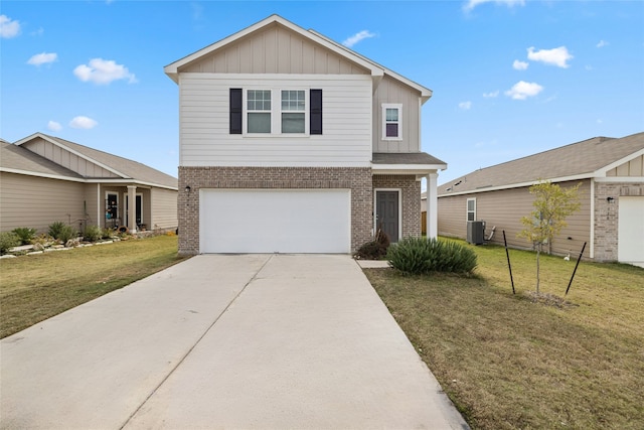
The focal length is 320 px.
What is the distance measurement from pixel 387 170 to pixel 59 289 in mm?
9589

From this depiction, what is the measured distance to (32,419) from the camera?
8.53ft

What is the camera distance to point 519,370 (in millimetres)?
3373

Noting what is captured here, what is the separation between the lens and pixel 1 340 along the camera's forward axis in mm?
4090

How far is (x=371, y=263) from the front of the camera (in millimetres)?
9617

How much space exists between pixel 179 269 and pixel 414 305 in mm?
6191

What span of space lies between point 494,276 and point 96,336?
8.44 meters

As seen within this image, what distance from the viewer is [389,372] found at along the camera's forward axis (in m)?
3.32

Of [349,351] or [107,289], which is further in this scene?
[107,289]

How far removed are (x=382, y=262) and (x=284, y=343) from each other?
20.3 ft

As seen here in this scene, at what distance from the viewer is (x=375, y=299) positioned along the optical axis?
233 inches

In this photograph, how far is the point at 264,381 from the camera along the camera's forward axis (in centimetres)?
314

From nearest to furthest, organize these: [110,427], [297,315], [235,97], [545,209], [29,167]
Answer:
1. [110,427]
2. [297,315]
3. [545,209]
4. [235,97]
5. [29,167]

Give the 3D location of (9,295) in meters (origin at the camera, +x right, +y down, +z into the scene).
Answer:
(-6.09, 1.57, 6.29)

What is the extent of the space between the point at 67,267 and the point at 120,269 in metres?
1.86

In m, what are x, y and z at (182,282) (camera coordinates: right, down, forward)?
(-3.11, 1.50, 7.19)

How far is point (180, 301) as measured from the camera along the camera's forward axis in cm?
577

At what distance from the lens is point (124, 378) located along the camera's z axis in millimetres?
3201

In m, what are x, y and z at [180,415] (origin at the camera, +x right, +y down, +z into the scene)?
(-1.15, 1.63, 2.63)

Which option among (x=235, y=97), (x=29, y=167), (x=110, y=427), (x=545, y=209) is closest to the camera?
(x=110, y=427)

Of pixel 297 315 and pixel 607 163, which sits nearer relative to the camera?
pixel 297 315

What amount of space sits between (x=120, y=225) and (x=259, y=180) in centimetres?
1387

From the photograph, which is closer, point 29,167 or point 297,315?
point 297,315
